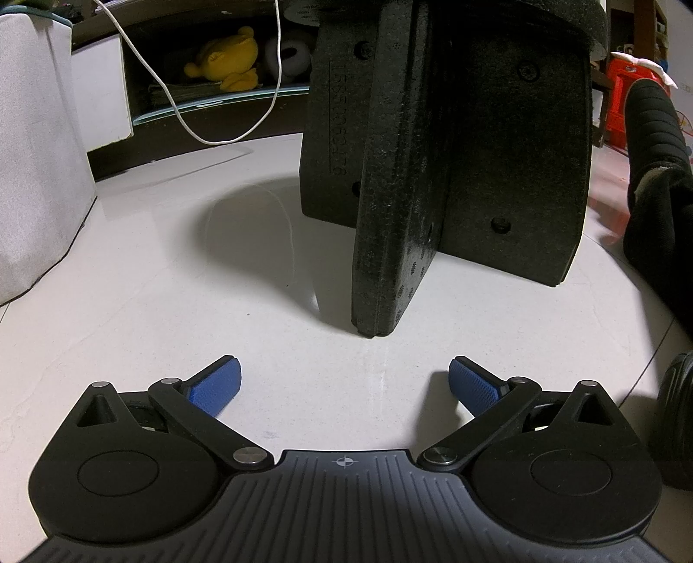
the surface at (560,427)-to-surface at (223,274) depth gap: 6.4 inches.
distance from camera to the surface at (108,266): 9.1 inches.
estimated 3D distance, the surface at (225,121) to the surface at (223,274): 15.4 inches.
